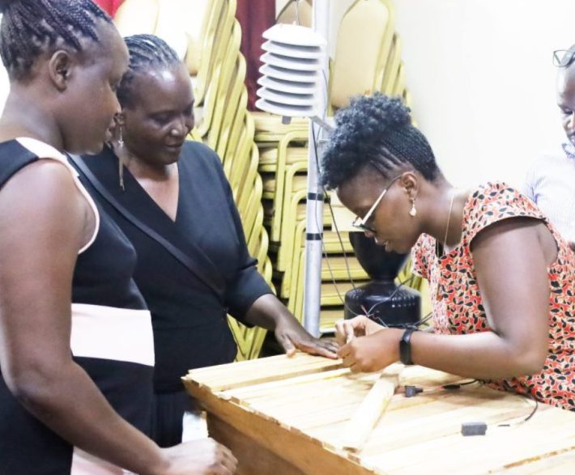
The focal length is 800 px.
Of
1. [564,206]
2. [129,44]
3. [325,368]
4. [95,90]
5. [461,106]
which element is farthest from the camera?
[461,106]

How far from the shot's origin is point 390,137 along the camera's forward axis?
54.7 inches

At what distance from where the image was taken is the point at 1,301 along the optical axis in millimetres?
1003

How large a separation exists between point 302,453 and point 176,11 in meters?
2.93

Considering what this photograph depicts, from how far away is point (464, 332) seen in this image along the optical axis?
131 centimetres

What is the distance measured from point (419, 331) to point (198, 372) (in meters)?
0.38

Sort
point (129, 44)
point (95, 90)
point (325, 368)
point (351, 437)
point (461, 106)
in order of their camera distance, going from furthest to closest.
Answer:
point (461, 106) → point (129, 44) → point (325, 368) → point (95, 90) → point (351, 437)

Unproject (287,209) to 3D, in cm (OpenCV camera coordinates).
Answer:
(0, -12, 348)

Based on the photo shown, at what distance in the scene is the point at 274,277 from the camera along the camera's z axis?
3.63 metres

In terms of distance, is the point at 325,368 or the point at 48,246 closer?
the point at 48,246

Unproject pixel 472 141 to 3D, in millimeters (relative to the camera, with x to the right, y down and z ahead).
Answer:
(835, -434, 3597)

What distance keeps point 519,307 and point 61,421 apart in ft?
2.18

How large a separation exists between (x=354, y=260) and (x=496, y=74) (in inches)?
39.7

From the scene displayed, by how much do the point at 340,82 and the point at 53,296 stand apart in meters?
3.11

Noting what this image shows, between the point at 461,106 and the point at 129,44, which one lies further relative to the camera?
the point at 461,106

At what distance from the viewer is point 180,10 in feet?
11.8

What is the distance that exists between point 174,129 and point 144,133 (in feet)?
0.20

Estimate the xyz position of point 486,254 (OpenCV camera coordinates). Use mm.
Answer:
(302, 26, 1203)

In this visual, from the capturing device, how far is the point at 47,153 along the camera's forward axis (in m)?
1.03

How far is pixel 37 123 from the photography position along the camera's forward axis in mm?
1105

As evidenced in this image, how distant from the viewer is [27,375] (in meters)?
1.02

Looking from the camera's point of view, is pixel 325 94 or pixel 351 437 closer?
pixel 351 437

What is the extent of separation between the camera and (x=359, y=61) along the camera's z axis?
3890 mm
